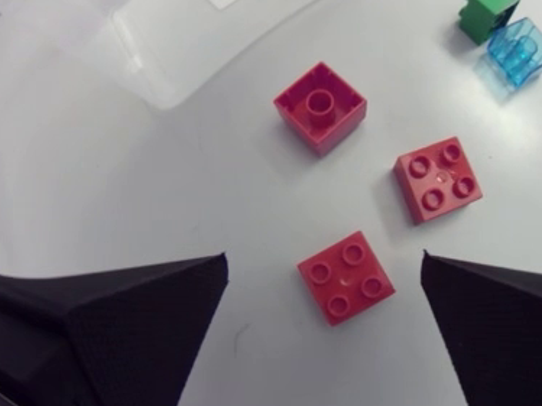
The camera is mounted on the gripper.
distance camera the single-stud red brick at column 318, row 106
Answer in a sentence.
The camera is separated from the single-stud red brick at column 318, row 106 by 152 mm.

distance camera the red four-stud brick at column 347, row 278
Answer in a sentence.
The camera is separated from the red four-stud brick at column 347, row 278 by 133 mm.

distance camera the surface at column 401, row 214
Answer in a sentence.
The camera is separated from the surface at column 401, row 214 by 149 mm.

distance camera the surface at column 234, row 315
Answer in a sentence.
The camera is separated from the surface at column 234, row 315 by 161 mm.

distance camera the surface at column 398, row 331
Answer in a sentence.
The camera is separated from the surface at column 398, row 331 by 141 mm.

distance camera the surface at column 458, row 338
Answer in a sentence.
The camera is separated from the surface at column 458, row 338 by 74 mm.

